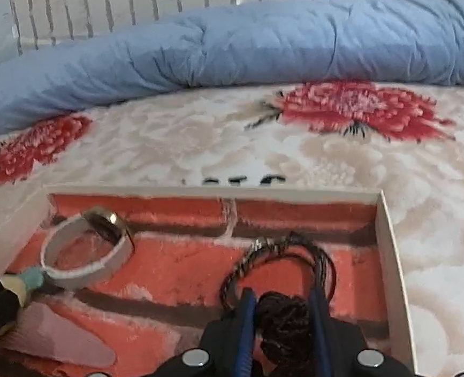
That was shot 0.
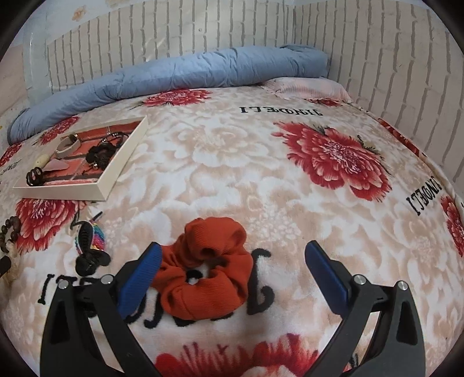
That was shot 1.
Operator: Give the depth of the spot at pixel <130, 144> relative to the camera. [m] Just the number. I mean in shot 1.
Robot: 0.286
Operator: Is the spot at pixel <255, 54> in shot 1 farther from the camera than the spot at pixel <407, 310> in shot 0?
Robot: yes
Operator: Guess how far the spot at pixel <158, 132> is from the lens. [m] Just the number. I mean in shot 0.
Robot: 0.467
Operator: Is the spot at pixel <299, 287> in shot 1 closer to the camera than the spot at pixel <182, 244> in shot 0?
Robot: yes
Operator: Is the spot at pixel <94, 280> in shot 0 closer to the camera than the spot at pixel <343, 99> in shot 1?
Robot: yes
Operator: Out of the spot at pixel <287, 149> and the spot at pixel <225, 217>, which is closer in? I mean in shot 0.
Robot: spot at pixel <225, 217>
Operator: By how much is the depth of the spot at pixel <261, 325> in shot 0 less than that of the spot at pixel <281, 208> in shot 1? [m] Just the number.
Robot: 0.103
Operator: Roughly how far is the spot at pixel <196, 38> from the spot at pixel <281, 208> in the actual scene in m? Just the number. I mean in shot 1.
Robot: 1.200
